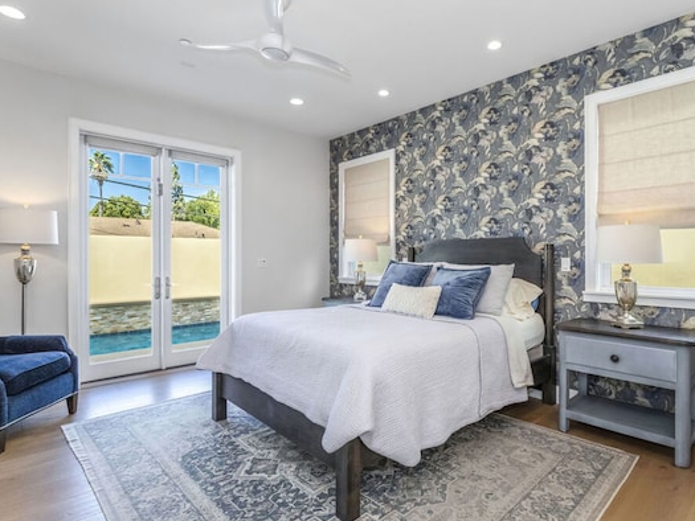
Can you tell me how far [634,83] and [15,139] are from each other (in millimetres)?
5049

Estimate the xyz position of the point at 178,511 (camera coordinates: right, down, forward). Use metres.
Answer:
(-0.81, 1.21, 2.06)

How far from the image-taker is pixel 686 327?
2662 mm

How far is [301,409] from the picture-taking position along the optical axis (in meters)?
2.26

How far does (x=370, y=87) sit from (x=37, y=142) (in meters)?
3.04

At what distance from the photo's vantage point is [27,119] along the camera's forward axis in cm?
379

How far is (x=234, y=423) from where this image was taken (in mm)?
3063

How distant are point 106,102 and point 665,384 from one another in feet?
16.8

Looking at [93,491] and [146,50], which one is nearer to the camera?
[93,491]

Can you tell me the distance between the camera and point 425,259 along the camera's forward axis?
4361mm

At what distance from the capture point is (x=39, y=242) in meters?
3.50

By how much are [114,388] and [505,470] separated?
3.49 m

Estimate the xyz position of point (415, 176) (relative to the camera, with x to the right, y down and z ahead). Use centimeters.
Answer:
(78, -96, 465)

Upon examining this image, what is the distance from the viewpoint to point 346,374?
2021mm

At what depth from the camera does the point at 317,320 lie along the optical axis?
2899mm

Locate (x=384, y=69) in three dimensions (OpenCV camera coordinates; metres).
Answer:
(0.34, -1.71, 3.64)

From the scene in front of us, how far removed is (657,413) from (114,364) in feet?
15.6

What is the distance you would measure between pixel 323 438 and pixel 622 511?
1.49 metres

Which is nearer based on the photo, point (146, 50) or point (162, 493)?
point (162, 493)

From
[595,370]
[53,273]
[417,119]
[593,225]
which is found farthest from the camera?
[417,119]

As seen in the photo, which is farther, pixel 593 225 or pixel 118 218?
pixel 118 218

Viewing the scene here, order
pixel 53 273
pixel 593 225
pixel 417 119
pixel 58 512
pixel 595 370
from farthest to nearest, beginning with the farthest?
pixel 417 119 > pixel 53 273 > pixel 593 225 > pixel 595 370 > pixel 58 512

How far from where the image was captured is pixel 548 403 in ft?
11.0
